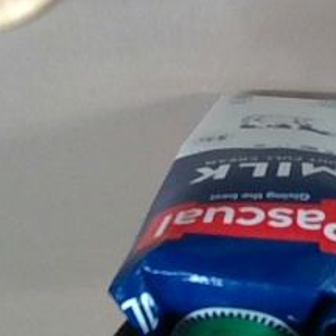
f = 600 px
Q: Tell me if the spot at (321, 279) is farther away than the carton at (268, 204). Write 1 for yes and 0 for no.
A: 0
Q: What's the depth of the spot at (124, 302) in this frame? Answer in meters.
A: 0.143 m
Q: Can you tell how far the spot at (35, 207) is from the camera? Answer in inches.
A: 15.2 in
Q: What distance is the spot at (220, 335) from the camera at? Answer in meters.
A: 0.132 m
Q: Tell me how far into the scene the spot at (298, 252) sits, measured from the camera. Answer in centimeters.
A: 13.8 cm
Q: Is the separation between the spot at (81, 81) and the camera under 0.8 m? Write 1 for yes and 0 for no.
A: 1
